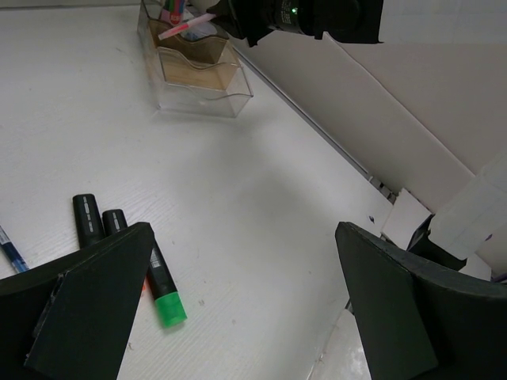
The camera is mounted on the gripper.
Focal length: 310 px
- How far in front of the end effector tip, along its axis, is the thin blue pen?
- 6.7 cm
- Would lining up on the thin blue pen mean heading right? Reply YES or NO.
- NO
